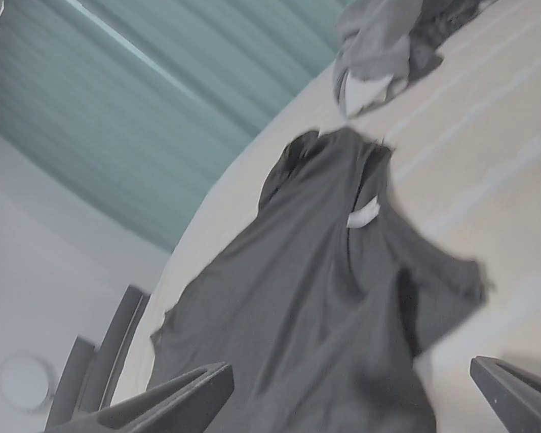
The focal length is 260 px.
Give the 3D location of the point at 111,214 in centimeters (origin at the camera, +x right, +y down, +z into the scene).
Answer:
(-155.0, -3.0, 247.8)

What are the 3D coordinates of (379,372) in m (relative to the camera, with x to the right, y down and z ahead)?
(0.053, 0.082, 0.115)

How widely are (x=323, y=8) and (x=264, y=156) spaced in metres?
1.07

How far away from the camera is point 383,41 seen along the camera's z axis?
27.9 cm

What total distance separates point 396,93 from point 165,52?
1.67m

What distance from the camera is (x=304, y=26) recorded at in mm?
1287

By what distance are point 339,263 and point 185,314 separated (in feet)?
1.28

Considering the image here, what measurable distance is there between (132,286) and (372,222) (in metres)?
2.66

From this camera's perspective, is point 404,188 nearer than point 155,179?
Yes

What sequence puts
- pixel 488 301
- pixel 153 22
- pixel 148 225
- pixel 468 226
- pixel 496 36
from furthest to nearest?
pixel 148 225 > pixel 153 22 > pixel 496 36 > pixel 468 226 > pixel 488 301

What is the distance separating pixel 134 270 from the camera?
2.46 meters

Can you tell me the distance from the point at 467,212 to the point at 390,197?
0.07 m

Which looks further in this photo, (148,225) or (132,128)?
(148,225)

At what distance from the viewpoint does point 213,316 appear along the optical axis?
1.200ft

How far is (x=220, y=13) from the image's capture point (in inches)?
51.64

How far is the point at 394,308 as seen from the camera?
129 mm

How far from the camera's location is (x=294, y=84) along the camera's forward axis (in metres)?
1.51

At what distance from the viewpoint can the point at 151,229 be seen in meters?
2.55

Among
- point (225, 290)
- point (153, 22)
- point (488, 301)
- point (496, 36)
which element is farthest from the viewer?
point (153, 22)

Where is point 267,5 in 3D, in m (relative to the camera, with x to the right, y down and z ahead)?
(-0.082, -1.145, 1.247)

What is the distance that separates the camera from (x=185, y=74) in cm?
157.0

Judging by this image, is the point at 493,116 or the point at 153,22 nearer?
the point at 493,116

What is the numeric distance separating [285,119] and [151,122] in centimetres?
131.2
